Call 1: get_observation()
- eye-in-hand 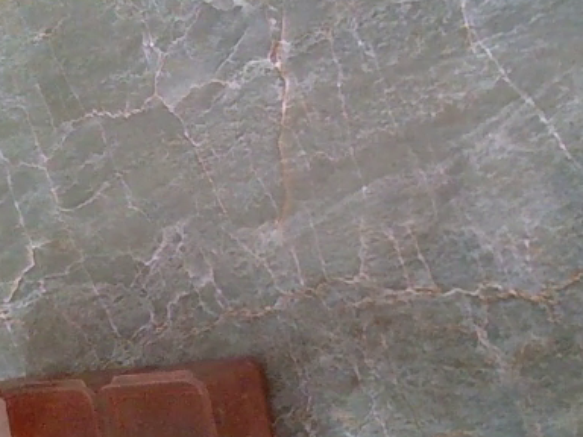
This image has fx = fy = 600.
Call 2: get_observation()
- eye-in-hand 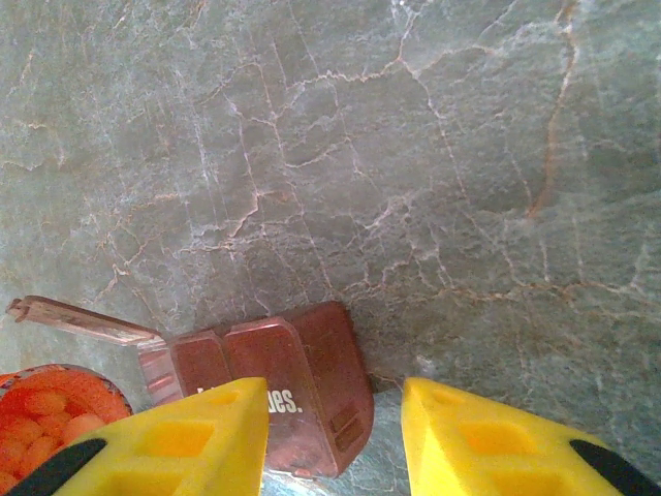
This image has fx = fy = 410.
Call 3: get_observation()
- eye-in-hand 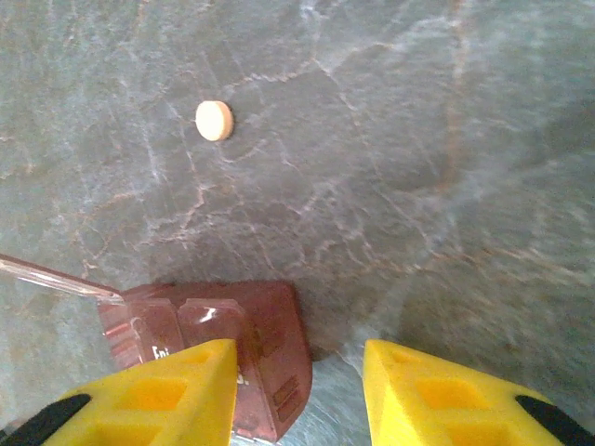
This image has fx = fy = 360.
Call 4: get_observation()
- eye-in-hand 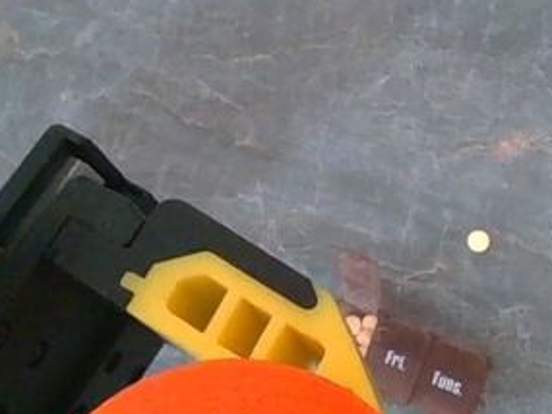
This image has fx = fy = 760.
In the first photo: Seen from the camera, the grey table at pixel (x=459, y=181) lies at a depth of 11 cm.
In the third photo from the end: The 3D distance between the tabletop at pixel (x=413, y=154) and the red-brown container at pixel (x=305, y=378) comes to 6 cm.
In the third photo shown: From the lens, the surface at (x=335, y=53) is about 8 cm away.
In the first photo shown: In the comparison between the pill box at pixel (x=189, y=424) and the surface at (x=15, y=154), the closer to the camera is the pill box at pixel (x=189, y=424).
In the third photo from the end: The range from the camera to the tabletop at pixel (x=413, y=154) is 9 cm.
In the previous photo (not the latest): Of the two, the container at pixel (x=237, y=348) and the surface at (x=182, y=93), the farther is the surface at (x=182, y=93).
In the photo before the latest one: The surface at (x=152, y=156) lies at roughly 13 cm from the camera.
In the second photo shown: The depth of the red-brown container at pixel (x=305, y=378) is 9 cm.
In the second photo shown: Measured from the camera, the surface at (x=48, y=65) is 19 cm away.
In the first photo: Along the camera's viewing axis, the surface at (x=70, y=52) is 15 cm out.
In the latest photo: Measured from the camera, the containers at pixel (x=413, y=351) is 38 cm away.
